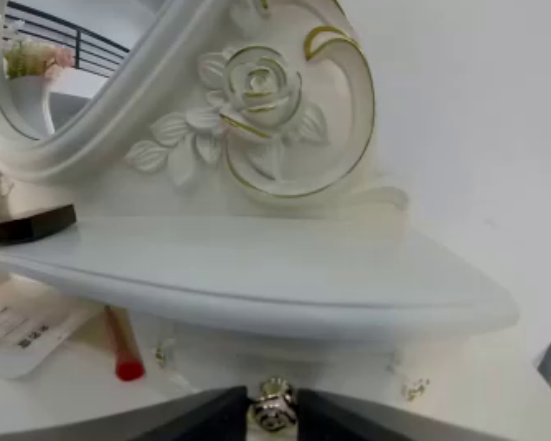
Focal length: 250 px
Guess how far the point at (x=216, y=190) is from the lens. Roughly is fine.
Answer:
210 millimeters
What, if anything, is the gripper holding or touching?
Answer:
The gripper's dark fingers are on either side of a shiny metallic knob.
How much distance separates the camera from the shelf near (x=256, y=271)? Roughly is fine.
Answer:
97 millimeters
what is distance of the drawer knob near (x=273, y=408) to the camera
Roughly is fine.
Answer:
87 millimeters
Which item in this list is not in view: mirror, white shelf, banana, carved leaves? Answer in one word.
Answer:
Banana
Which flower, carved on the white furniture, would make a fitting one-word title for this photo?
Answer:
Rose
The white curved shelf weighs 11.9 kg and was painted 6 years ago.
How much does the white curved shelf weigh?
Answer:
11.9 kg
